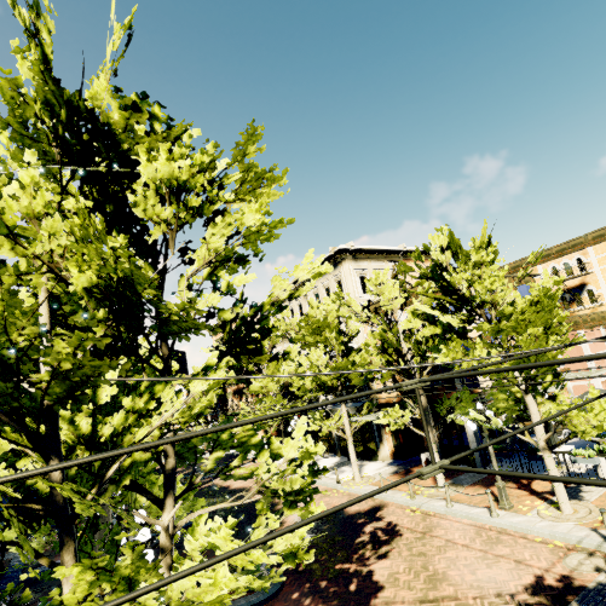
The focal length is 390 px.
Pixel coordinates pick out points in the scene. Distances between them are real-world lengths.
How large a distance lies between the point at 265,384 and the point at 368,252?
39.1 ft

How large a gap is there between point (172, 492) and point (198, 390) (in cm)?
173

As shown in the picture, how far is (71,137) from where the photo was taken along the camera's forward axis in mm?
5234

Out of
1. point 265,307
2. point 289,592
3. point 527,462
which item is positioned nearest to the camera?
point 265,307

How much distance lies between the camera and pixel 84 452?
6234 mm

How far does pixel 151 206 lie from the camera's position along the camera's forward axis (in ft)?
16.9

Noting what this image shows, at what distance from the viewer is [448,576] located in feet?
34.3

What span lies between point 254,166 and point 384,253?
22.5 metres

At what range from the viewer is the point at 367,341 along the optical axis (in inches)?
708

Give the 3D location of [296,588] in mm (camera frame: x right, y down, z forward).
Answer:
(-135, 8454, 11665)

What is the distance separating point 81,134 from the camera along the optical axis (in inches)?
206

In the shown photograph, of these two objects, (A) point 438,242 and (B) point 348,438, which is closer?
(A) point 438,242

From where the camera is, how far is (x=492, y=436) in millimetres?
19796

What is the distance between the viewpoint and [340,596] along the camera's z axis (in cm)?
1068

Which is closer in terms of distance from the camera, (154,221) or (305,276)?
(154,221)

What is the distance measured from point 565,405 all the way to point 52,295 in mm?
12537

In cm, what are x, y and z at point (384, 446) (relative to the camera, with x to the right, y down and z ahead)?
(523, 914, 2450)

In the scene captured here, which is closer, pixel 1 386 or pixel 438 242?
pixel 1 386

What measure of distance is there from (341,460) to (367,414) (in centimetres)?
667

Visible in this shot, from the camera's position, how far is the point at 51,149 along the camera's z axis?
5300mm

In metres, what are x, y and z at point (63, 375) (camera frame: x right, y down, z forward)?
(-2.70, 0.82, 4.61)

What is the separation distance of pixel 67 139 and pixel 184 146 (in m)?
1.54

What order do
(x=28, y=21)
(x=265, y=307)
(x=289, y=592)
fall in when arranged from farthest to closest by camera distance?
(x=289, y=592), (x=265, y=307), (x=28, y=21)
